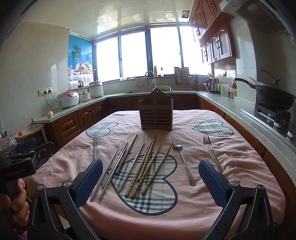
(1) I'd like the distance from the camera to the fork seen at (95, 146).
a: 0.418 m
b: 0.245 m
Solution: a: 0.418 m
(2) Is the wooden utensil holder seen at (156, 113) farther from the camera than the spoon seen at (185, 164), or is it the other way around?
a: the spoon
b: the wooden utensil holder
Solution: b: the wooden utensil holder
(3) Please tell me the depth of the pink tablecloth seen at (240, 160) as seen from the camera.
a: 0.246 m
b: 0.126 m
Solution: a: 0.246 m
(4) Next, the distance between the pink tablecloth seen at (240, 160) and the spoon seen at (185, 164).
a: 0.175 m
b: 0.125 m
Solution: a: 0.175 m
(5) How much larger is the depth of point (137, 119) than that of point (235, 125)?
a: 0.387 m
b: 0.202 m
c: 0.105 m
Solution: b: 0.202 m
